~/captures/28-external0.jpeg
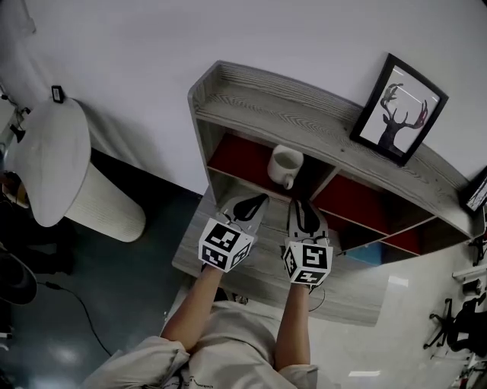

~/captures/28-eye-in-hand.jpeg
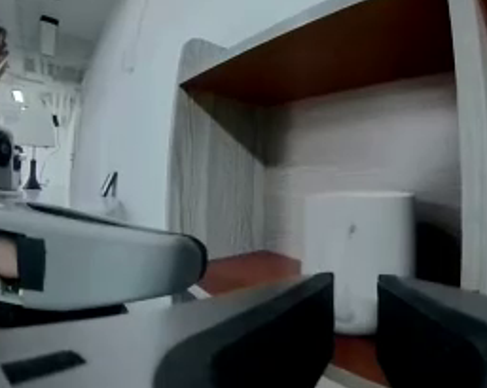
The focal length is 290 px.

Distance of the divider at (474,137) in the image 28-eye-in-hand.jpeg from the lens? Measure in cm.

Approx. 8.1 cm.

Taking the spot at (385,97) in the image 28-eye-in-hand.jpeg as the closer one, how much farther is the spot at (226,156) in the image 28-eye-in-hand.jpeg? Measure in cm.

Approx. 12.9 cm.

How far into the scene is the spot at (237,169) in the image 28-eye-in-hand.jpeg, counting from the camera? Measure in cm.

Approx. 38.7 cm.

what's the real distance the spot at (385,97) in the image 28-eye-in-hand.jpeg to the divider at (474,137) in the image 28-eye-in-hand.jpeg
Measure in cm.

Approx. 19.2 cm.

